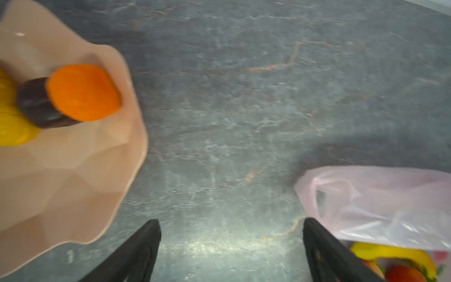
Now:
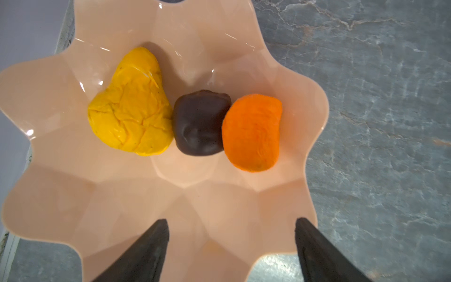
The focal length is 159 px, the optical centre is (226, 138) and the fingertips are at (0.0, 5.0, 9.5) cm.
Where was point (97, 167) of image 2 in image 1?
out of view
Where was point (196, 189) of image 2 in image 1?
[83, 165]
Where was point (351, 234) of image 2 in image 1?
[223, 153]
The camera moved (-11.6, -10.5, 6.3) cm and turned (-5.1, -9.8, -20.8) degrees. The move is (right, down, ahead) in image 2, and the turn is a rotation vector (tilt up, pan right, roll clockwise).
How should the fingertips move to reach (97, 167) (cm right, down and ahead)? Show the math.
Match in image 1: out of view, so can't triangulate
Depth ≈ 16.1 cm
Right of the camera ≈ -13.2 cm
Down from the camera ≈ 2.7 cm
Offset = (right, down, depth) − fingertips = (-13.2, 2.7, 16.1) − (0.0, 5.0, 9.5) = (-13.2, -2.3, 6.6) cm
If I closed now, would that point be between the fingertips? no
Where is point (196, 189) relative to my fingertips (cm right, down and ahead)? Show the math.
Match in image 1: (83, 165)
Lens distortion: small
Corrected for the turn = (83, 165) rotated by (5.1, 9.8, 20.8) degrees = (127, 107)
Parallax in y = 107 − 189 = -82 px
Pixels from centre = 107 − 138 = -31 px
Depth = (focal length × move down − pixels from centre × move ahead) ÷ parallax = (159 × (-10.5) − (-31) × 6.3) ÷ (-82) = (-1669.5 − (-195.3)) ÷ (-82) = -1474.2 ÷ (-82) = 18.0 cm
Right of the camera ≈ -3.5 cm
Down from the camera ≈ 5.4 cm
Offset = (right, down, depth) − fingertips = (-3.5, 5.4, 18.0) − (0.0, 5.0, 9.5) = (-3.5, 0.4, 8.5) cm
If I closed now, would that point be between the fingertips? no
